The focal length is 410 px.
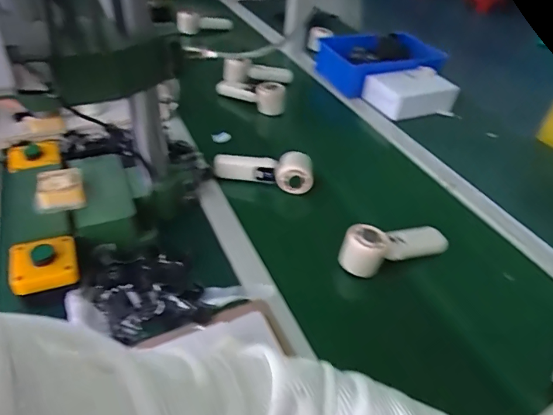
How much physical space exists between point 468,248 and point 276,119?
0.573m

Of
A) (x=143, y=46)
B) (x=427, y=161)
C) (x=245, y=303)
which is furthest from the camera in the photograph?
(x=427, y=161)

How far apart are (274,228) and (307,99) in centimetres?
42.2

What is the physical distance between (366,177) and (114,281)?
51.9 cm

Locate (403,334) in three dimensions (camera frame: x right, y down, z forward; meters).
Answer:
(0.167, 0.167, 0.545)

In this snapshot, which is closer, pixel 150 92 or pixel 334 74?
pixel 150 92

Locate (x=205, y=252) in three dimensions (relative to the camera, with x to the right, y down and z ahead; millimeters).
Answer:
(-119, 75, 694)

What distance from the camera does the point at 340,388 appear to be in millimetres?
274

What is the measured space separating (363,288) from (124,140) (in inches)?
17.05

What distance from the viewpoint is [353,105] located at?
3.332 feet

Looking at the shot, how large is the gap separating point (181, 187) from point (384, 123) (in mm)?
525

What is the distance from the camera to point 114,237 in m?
0.569

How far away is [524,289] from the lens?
0.603 meters

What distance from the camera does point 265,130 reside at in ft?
3.520

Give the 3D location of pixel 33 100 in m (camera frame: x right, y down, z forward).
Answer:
(-0.249, -0.109, 0.425)

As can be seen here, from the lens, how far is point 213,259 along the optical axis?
70.1 cm

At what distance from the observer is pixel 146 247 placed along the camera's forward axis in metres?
0.594

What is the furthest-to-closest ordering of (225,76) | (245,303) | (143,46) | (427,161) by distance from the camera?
1. (225,76)
2. (427,161)
3. (245,303)
4. (143,46)

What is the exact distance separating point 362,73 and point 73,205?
720 millimetres

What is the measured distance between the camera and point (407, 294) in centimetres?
57.7

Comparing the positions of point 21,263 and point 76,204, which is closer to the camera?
point 21,263

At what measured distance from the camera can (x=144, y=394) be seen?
198 mm
